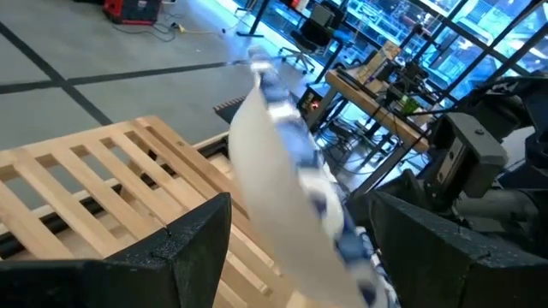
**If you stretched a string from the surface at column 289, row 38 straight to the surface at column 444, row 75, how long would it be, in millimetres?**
2352

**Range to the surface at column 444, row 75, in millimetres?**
3449

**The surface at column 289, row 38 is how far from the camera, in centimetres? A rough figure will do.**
450

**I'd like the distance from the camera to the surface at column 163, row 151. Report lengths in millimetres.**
300

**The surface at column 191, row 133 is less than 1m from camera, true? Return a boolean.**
false

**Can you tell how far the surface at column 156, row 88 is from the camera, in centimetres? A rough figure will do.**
216

